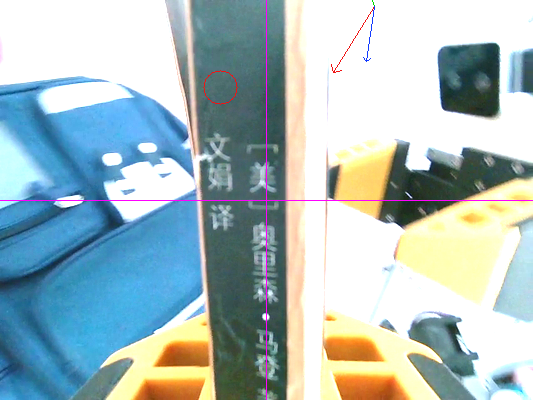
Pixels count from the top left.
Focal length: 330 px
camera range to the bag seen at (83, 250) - 294 millimetres.
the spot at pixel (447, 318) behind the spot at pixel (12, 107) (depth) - 117 millimetres.
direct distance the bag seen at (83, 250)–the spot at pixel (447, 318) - 466 millimetres.
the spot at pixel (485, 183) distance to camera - 179 millimetres.
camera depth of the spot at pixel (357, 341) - 71 millimetres.
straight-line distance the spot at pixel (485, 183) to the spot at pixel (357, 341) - 155 millimetres.
